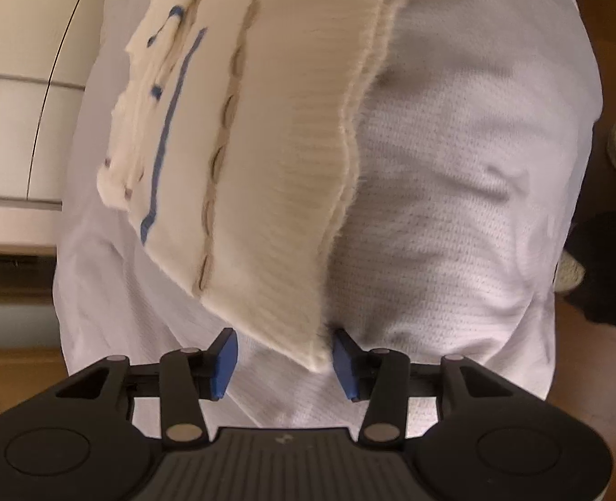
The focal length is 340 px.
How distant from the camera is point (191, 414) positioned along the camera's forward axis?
0.213ft

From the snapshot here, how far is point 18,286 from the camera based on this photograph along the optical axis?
2643mm

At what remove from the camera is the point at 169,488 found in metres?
0.043

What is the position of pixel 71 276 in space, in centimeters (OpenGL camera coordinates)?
(-45.8, -4.7, -53.8)

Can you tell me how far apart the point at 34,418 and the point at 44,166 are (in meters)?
2.446

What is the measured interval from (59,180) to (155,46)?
2.076 metres

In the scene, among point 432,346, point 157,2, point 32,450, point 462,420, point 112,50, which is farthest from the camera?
point 112,50

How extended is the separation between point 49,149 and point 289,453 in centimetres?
247.8

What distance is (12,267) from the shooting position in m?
2.794

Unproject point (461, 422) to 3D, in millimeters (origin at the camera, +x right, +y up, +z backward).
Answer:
(34, -37, -61)

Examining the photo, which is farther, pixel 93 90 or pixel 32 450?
pixel 93 90

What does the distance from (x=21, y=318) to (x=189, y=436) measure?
3.959 metres

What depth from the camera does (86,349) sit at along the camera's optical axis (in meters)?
0.479

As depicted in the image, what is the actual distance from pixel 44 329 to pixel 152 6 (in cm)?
376.0

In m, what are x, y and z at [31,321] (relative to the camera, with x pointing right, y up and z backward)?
(-2.947, -0.754, -2.662)

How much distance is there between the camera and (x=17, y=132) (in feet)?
4.843

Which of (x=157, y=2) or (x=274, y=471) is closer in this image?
(x=274, y=471)

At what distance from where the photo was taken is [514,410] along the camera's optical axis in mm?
61

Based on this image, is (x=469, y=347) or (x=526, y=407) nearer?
(x=526, y=407)

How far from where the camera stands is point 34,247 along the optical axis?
1.776 m

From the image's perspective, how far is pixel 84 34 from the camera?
1557 mm

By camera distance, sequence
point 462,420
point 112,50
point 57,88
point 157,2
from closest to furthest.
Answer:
point 462,420
point 157,2
point 112,50
point 57,88

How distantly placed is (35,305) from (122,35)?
11.275 feet
